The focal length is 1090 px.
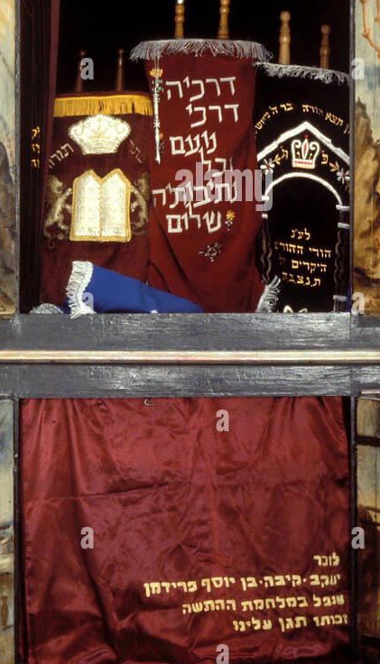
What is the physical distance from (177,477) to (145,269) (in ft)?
2.54

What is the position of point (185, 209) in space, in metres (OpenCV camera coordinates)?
(-0.02, -0.42, 3.71)

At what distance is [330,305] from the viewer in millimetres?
3749

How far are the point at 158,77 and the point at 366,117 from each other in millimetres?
805

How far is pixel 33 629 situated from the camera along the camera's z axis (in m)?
3.45

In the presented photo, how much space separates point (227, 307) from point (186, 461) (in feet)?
2.08

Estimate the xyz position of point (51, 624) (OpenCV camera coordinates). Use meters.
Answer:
(-0.42, 0.89, 3.45)

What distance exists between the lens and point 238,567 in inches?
136

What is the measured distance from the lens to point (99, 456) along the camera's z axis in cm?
343

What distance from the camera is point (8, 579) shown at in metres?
3.37

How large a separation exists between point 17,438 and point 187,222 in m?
0.93

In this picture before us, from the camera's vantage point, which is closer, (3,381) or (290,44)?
(3,381)

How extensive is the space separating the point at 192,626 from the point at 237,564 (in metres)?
0.23

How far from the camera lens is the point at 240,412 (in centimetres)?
342

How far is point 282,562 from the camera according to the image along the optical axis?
3444 mm

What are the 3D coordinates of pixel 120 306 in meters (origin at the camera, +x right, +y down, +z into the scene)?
(-0.22, -0.08, 3.47)

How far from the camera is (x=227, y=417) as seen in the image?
3.42 meters

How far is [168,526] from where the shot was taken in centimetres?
345

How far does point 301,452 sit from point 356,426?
20cm
